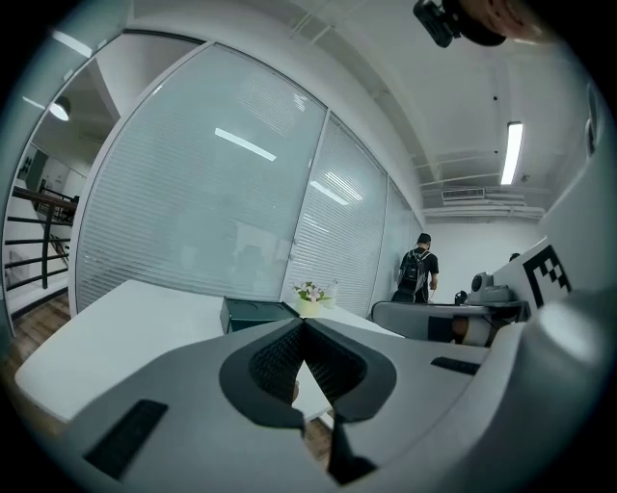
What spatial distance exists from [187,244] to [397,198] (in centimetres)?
240.9

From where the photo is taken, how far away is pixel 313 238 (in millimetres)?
969

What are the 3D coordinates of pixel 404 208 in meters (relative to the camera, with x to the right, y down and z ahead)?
(1.567, -0.628, 2.086)

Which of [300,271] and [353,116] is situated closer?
[300,271]

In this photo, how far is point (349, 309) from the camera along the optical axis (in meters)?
1.26

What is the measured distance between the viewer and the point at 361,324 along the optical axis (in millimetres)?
748

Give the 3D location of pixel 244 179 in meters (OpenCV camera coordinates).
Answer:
(-0.333, -0.350, 0.681)

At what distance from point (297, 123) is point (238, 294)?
115.8cm

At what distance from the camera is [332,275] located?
109.2cm

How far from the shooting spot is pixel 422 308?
0.09 metres

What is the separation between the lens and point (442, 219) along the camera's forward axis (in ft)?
9.30

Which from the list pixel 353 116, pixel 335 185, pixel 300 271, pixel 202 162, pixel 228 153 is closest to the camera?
pixel 202 162

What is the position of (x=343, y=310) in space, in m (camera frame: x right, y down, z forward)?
(0.250, 0.455, 0.970)

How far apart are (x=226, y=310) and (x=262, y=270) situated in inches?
15.28

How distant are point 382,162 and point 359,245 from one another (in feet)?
3.85

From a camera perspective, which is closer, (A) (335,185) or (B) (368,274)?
(A) (335,185)

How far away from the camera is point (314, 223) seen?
97.0 centimetres

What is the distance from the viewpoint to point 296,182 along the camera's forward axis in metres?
0.86

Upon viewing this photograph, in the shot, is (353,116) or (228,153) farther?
(353,116)

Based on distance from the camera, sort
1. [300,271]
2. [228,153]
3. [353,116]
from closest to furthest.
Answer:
1. [228,153]
2. [300,271]
3. [353,116]

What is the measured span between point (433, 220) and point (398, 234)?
2209 mm

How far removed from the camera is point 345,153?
1.15 meters

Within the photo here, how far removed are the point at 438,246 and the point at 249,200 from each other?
3996 millimetres
